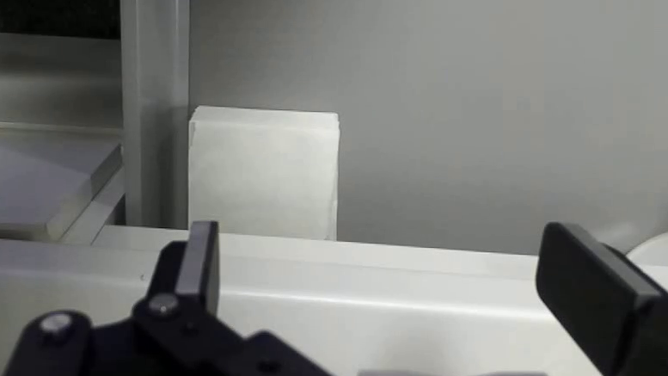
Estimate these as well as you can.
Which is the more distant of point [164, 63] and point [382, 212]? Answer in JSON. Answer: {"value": "point [382, 212]"}
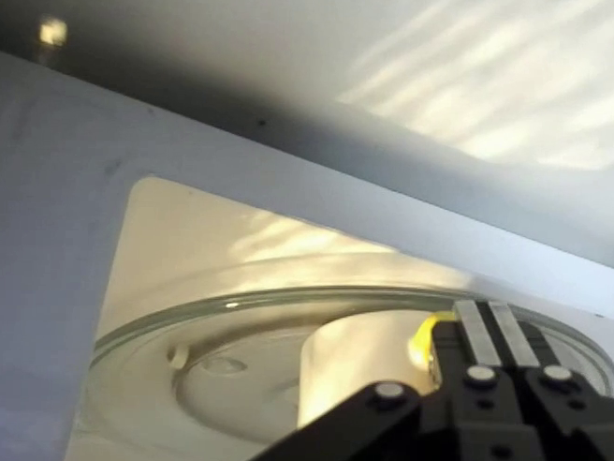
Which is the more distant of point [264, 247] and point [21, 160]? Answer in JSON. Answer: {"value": "point [264, 247]"}
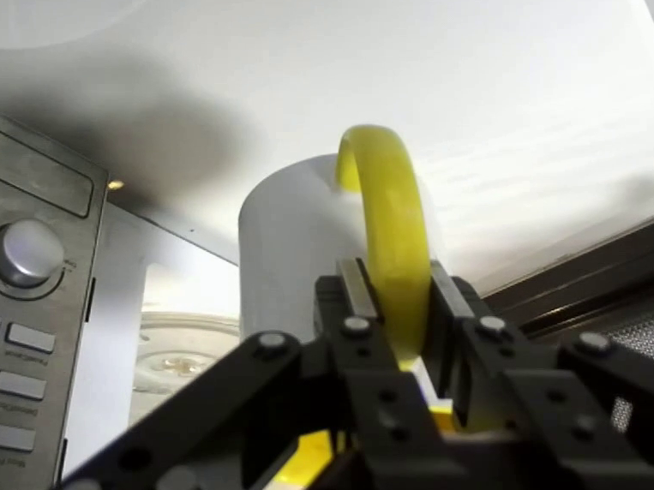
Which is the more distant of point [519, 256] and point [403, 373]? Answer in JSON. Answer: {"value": "point [519, 256]"}
